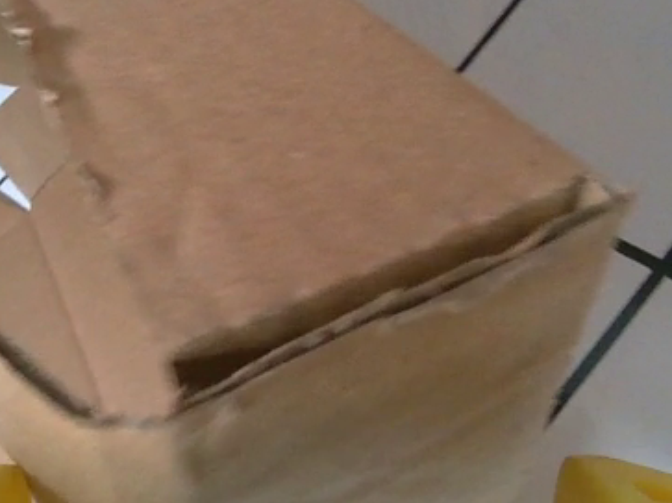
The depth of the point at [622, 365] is 198 millimeters.
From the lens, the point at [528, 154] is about 76 millimeters away.
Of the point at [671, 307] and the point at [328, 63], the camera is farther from the point at [671, 307].
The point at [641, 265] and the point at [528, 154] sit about 147 millimeters from each other.
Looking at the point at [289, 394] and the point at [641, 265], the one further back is the point at [641, 265].
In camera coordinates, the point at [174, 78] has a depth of 94 millimeters.
